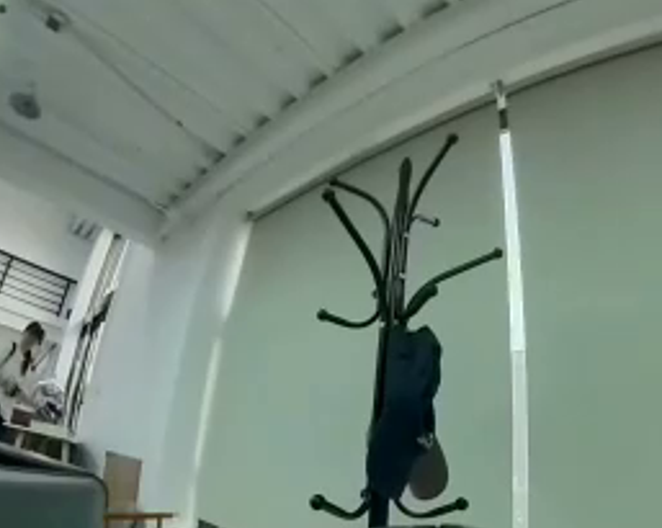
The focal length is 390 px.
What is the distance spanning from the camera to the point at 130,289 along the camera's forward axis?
3610 millimetres

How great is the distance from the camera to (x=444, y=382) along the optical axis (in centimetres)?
107.6

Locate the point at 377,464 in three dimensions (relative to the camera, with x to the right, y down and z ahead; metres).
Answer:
(0.056, 0.281, 0.500)

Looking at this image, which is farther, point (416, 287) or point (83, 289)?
point (83, 289)

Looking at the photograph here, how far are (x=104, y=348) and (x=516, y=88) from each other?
156.07 inches

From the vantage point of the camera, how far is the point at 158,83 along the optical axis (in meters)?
2.166

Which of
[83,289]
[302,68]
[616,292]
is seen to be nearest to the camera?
[616,292]

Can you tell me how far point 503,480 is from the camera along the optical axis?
0.813m

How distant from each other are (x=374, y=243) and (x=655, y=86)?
118.1 centimetres

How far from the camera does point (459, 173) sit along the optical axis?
141.7cm

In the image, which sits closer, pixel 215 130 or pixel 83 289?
pixel 215 130

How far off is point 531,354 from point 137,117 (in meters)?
2.566

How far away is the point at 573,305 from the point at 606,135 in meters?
0.596

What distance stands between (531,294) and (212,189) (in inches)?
87.40

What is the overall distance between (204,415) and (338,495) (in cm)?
112.5

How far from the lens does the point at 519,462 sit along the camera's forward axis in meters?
0.806

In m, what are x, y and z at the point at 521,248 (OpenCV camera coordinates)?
(0.565, -0.061, 1.082)

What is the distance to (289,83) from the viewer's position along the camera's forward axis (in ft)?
6.775

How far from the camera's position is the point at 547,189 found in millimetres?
1104

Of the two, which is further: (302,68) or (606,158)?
(302,68)

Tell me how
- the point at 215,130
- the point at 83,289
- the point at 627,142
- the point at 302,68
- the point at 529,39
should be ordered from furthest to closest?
the point at 83,289, the point at 215,130, the point at 302,68, the point at 529,39, the point at 627,142

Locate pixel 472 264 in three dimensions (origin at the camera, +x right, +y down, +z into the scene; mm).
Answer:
(262, -5, 699)

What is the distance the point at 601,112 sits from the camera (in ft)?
3.533
